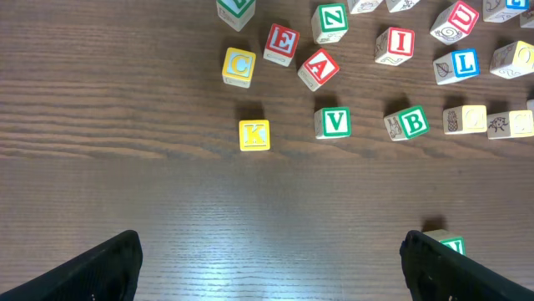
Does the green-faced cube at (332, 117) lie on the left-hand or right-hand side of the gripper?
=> Right.
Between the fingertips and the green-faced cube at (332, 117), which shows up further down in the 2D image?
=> The fingertips.
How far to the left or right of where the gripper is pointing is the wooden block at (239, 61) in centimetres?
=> Left: 2.9 cm.
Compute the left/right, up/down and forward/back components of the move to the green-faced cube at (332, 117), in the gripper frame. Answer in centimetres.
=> Right: 6.7 cm / down: 2.1 cm / forward: 19.9 cm.
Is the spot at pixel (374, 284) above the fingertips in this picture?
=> No.
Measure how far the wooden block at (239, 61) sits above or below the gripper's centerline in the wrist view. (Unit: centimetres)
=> Up: 3.2 cm.
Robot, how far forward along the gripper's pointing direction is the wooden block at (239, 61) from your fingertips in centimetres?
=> About 21.5 cm.
